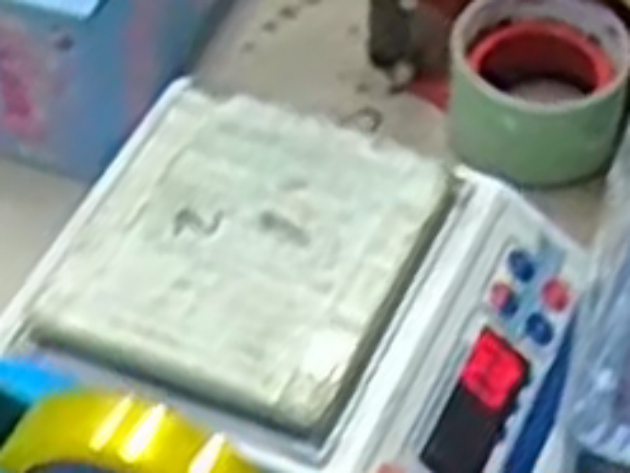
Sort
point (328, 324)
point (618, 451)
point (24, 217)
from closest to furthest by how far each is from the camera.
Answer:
point (618, 451), point (328, 324), point (24, 217)

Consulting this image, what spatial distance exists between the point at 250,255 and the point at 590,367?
0.466 ft

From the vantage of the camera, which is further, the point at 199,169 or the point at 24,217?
the point at 24,217

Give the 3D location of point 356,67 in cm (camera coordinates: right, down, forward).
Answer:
(2.1, -8.4, 85.6)

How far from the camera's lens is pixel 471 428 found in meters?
0.673

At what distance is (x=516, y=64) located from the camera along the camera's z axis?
2.728 feet

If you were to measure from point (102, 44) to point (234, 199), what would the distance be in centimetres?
10.4

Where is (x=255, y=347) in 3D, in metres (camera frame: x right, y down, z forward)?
(-0.022, 0.042, 0.648)

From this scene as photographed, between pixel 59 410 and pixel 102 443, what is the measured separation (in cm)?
2.5

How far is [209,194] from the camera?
0.696 m

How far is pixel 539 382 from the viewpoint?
0.693 m

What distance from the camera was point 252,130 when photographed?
72.1 centimetres

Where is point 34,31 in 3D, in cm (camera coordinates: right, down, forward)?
(-11.9, -8.7, 73.7)

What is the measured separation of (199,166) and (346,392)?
0.407 ft

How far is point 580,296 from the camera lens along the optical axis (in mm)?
725

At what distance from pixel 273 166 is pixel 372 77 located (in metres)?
0.158

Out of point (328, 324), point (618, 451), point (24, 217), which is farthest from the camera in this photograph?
point (24, 217)

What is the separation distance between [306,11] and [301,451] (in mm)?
311

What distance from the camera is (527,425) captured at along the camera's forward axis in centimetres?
68.3

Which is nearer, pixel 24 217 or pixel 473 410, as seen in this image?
pixel 473 410

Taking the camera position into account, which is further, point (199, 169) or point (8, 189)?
point (8, 189)

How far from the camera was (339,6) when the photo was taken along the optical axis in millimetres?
872

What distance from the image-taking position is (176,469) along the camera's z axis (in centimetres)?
55.5
